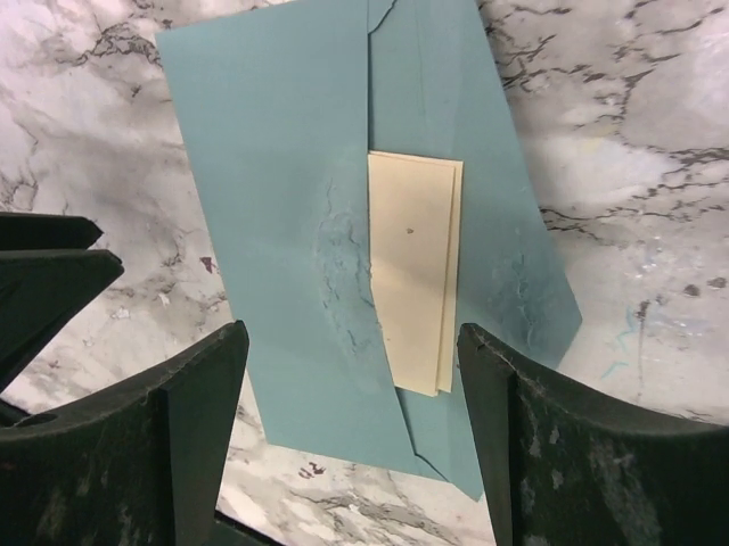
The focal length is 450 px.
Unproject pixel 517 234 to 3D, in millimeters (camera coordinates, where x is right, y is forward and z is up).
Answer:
(55, 163, 15)

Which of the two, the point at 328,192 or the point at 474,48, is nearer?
the point at 474,48

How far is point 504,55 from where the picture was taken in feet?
0.468

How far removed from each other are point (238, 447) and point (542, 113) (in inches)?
10.19

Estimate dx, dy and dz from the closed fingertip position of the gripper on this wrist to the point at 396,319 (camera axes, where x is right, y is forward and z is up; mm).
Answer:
(19, 50, 0)

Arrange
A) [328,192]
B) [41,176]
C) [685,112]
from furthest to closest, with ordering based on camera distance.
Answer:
[41,176]
[328,192]
[685,112]

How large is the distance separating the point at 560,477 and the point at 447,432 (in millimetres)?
151

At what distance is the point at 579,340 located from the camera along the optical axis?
6.78 inches

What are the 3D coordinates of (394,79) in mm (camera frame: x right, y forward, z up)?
(9, 158, 70)

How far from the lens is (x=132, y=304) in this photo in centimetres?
26.8

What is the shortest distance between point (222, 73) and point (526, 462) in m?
0.178

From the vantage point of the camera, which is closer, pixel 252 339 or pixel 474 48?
pixel 474 48

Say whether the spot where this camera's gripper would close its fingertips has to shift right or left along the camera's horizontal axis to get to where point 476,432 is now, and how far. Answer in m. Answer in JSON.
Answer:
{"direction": "right", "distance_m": 0.037}

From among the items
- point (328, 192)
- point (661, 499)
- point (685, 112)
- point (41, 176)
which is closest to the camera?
point (661, 499)

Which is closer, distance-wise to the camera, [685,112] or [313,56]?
[685,112]

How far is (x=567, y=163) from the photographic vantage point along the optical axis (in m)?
0.148

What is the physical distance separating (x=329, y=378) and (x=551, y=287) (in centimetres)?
11.8

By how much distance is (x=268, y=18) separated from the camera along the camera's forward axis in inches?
6.54

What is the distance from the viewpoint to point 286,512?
29.8 cm

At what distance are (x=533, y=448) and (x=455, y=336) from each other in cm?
10.8

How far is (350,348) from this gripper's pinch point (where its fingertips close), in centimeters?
6.9

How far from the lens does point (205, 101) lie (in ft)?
0.625

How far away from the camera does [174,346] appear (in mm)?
269

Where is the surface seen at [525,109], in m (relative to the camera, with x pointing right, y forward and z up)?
(0.052, 0.147, 0.055)

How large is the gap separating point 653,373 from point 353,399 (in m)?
0.133

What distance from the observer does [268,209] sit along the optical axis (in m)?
0.201

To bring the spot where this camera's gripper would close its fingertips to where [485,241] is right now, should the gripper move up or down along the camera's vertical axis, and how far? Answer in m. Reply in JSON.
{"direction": "up", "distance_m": 0.033}
